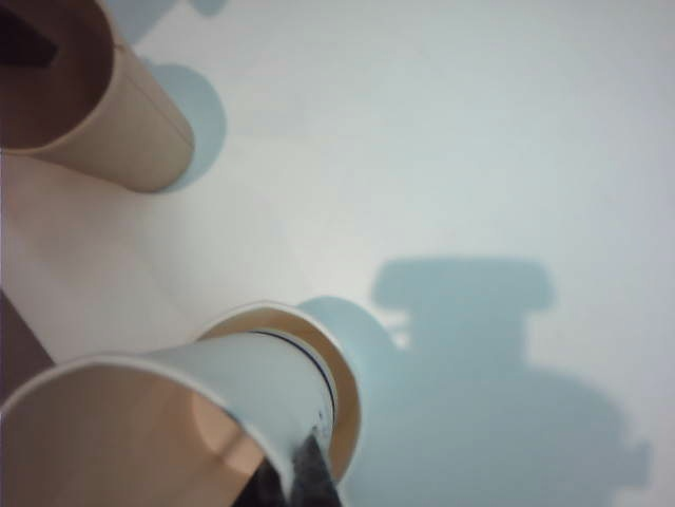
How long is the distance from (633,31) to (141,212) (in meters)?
0.287

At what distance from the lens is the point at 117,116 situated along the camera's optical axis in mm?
191

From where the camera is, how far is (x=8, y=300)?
0.907 ft

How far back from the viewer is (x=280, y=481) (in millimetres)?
80

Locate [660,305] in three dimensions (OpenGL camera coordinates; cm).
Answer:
(15.4, -2.6, -23.4)

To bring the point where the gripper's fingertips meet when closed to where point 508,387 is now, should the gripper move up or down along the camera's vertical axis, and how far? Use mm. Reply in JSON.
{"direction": "down", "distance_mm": 29}

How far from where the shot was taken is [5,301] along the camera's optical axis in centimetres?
27.6

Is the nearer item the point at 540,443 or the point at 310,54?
the point at 540,443

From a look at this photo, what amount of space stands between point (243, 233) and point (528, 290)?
0.154 meters

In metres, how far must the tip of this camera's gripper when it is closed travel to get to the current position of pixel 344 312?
0.157

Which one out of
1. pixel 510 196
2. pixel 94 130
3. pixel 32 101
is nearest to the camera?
pixel 94 130

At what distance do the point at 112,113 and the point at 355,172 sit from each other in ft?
0.405

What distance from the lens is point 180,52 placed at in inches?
11.34

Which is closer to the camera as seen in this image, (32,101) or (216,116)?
(32,101)

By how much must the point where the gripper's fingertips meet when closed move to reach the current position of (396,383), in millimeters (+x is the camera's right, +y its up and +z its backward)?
(35, -30, -148)

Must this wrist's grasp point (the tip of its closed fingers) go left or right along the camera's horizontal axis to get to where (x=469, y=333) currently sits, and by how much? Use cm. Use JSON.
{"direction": "right", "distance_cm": 7.3}

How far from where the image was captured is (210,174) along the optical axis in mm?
273

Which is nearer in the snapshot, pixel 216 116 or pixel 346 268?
pixel 346 268

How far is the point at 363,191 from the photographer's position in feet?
0.856

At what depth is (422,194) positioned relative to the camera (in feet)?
0.842

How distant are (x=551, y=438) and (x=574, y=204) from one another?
0.116 meters

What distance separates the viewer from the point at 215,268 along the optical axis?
264 millimetres

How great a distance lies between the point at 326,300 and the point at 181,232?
0.298ft

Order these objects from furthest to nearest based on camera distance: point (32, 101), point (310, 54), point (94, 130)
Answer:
point (310, 54) > point (32, 101) > point (94, 130)

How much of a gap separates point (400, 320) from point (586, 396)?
95 millimetres

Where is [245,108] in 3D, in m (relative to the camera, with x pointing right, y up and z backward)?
(-0.057, 0.083, -0.277)

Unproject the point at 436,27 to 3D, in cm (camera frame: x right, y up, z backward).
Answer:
(5.2, 12.6, -27.0)
